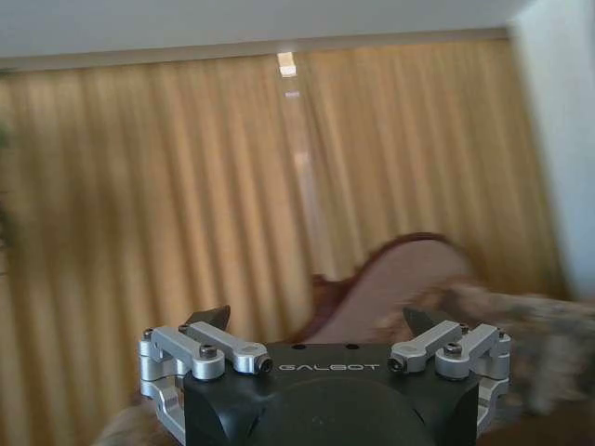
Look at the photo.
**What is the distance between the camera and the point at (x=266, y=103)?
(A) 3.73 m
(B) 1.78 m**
B

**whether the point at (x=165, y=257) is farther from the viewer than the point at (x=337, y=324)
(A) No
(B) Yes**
B

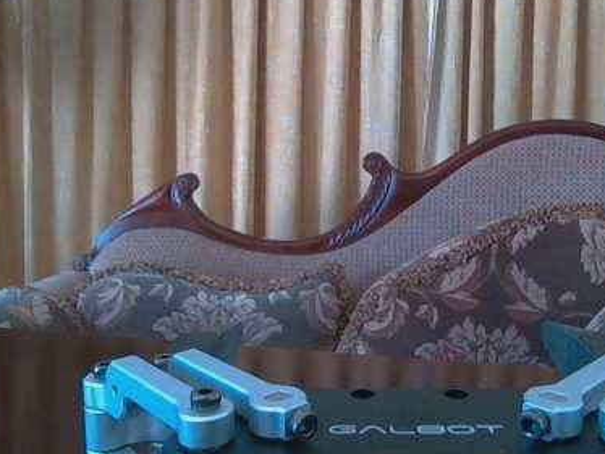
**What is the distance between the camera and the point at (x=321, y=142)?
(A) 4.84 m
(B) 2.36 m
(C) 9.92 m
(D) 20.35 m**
B

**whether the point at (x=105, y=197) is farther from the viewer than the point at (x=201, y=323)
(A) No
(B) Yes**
B

